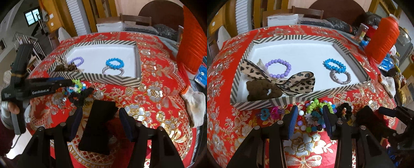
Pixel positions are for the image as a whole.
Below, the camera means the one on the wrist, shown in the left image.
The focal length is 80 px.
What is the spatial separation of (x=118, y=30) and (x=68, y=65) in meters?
0.627

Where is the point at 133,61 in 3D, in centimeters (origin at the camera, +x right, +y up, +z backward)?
(11.4, 9.2, -24.6)

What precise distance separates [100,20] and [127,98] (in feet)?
3.718

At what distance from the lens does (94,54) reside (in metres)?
0.318

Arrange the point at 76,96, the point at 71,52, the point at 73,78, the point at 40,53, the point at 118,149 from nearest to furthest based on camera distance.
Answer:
1. the point at 118,149
2. the point at 76,96
3. the point at 73,78
4. the point at 71,52
5. the point at 40,53

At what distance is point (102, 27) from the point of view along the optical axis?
1.974ft

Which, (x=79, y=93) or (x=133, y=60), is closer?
(x=79, y=93)

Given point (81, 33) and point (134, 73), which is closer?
point (134, 73)

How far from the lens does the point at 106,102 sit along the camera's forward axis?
6.18 inches

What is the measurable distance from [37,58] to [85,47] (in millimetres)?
2485

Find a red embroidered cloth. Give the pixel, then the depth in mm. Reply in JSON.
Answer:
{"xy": [155, 90], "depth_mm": 170}

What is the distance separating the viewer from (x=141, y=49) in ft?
0.964

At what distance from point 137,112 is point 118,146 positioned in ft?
0.257

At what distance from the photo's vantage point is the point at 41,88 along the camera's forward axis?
0.109 meters

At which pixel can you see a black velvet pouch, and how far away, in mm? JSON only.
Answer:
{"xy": [98, 124], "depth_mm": 127}

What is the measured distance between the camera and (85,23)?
92.1 centimetres

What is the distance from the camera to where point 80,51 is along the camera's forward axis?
0.371 meters

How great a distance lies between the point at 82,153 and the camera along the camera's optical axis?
11.8 centimetres

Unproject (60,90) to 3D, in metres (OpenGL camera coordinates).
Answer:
(-0.128, -0.006, -0.235)
